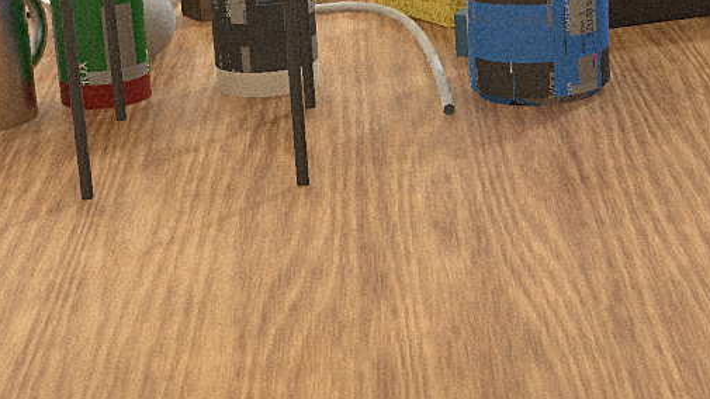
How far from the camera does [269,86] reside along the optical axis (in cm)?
126.0

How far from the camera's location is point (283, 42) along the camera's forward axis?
125.5cm

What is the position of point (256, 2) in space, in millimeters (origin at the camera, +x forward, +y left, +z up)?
(1245, 59, 118)

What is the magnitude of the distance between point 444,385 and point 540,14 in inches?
16.48

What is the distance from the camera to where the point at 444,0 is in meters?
1.400

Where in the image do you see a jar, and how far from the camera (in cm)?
[537,9], 117.5 cm

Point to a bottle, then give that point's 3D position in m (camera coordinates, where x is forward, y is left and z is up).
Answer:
(96, 14), at (1.244, 0.154, 0.110)

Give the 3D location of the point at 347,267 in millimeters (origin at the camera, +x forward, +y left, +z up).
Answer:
(944, 3, -31)

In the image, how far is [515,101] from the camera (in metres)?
1.197

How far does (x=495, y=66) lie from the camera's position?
119.5cm

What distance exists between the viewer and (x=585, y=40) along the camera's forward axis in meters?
1.188

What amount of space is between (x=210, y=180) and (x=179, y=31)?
38.3 cm

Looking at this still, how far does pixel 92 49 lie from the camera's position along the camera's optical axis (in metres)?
1.250

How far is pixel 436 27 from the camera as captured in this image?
1415 millimetres
